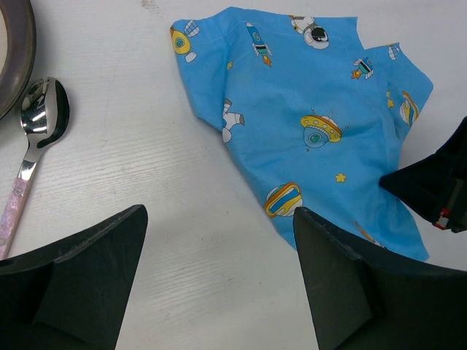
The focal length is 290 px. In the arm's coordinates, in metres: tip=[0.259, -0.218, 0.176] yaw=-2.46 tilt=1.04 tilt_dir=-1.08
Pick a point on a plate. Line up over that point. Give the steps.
Plate: pixel (17, 21)
Going straight down, the gripper lands at: (179, 214)
Offset right in the picture ≈ -0.154 m
Offset up in the picture ≈ 0.171 m
Picture right, in the arm's axes = (cos(yaw), sin(yaw)) = (cos(-2.46), sin(-2.46)) = (-0.777, -0.630)
Picture up, in the arm's axes = (-sin(yaw), cos(yaw)) = (0.630, -0.777)
Move = offset right × picture right + offset up × picture up = -0.154 × (-0.777, -0.630) + 0.171 × (0.630, -0.777) = (0.227, -0.036) m
Goal = tip + move = (0.259, -0.218) + (0.227, -0.036) = (0.486, -0.254) m
Distance to move = √(0.227² + (-0.036)²) = 0.230 m
Lined up before the move (within 0.02 m)? 0.230 ≥ 0.02, so no
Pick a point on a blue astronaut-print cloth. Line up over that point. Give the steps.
Blue astronaut-print cloth: pixel (314, 111)
Going straight down, the gripper lands at: (179, 214)
Offset right in the picture ≈ 0.155 m
Offset up in the picture ≈ 0.124 m
Picture right, in the arm's axes = (cos(yaw), sin(yaw)) = (cos(-2.46), sin(-2.46)) = (-0.777, -0.630)
Picture up, in the arm's axes = (-sin(yaw), cos(yaw)) = (0.630, -0.777)
Move = offset right × picture right + offset up × picture up = 0.155 × (-0.777, -0.630) + 0.124 × (0.630, -0.777) = (-0.042, -0.194) m
Goal = tip + move = (0.259, -0.218) + (-0.042, -0.194) = (0.217, -0.412) m
Distance to move = √((-0.042)² + (-0.194)²) = 0.198 m
Lined up before the move (within 0.02 m)? 0.198 ≥ 0.02, so no
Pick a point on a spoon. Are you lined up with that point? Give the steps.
Spoon: pixel (44, 107)
Going straight down, the gripper lands at: (179, 214)
Offset right in the picture ≈ -0.126 m
Offset up in the picture ≈ 0.093 m
Picture right, in the arm's axes = (cos(yaw), sin(yaw)) = (cos(-2.46), sin(-2.46)) = (-0.777, -0.630)
Picture up, in the arm's axes = (-sin(yaw), cos(yaw)) = (0.630, -0.777)
Move = offset right × picture right + offset up × picture up = -0.126 × (-0.777, -0.630) + 0.093 × (0.630, -0.777) = (0.156, 0.007) m
Goal = tip + move = (0.259, -0.218) + (0.156, 0.007) = (0.415, -0.211) m
Distance to move = √(0.156² + 0.007²) = 0.156 m
Lined up (within 0.02 m)? 0.156 ≥ 0.02, so no
